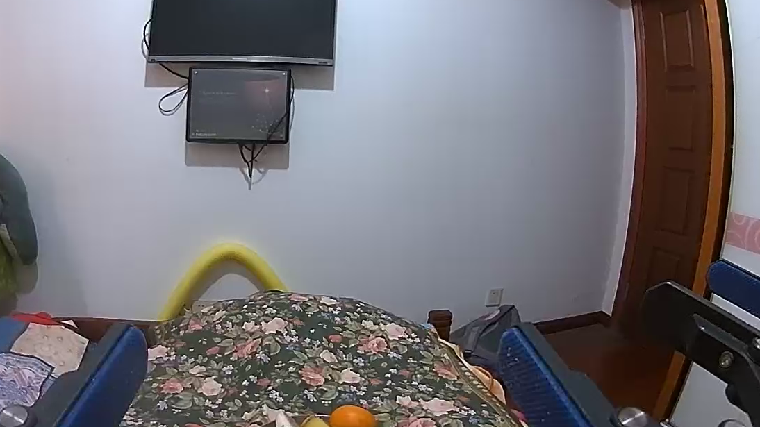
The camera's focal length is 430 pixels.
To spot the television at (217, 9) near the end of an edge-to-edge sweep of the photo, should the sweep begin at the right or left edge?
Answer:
Right
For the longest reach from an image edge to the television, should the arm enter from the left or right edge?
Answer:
Right
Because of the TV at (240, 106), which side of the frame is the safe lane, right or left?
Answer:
Right
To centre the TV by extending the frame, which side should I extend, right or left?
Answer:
Left
